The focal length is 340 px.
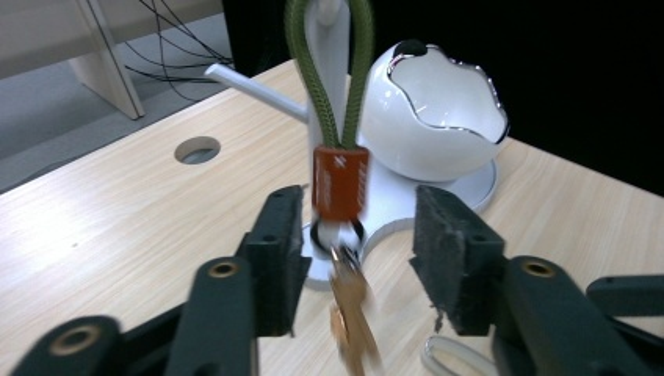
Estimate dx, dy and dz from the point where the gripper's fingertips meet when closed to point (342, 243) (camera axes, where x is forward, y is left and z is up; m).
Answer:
(0.034, 0.005, -0.017)

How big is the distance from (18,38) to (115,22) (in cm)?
30.1

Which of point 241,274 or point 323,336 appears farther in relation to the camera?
point 323,336

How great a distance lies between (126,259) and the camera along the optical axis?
26.9cm

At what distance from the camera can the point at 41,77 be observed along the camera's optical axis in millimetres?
1750

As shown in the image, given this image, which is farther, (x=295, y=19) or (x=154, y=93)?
(x=154, y=93)

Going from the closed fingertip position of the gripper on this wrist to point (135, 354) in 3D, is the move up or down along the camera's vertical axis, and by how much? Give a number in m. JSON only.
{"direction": "down", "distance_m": 0.023}

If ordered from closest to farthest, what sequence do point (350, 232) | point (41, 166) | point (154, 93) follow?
point (350, 232) < point (41, 166) < point (154, 93)

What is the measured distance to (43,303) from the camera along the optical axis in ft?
0.794

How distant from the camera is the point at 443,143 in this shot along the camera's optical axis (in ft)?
0.837

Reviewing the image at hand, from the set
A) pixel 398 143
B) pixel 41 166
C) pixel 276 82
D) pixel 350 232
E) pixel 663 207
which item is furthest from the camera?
pixel 41 166

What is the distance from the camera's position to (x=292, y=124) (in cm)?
40.7

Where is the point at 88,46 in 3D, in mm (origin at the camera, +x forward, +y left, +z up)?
(1256, 908, 529)

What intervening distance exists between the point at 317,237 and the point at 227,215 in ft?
0.573

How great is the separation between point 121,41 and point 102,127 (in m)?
0.378

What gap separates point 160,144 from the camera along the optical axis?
37.5 cm

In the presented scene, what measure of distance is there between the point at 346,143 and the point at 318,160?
0.014 meters

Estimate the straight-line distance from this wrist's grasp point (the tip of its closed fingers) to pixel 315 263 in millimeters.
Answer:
150

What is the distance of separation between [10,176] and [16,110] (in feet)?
1.640

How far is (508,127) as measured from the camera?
28.7 centimetres

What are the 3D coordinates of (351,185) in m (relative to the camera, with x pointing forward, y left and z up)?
(0.142, -0.008, 0.001)

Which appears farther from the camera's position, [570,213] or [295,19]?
[570,213]

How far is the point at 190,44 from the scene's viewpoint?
1.975 meters

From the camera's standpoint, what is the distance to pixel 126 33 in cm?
132.6

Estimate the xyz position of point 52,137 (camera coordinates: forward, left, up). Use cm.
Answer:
(140.2, 116.4, 21.3)

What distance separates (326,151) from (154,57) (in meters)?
2.130

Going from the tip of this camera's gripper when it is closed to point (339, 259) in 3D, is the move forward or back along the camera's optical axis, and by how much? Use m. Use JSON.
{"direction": "forward", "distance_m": 0.032}
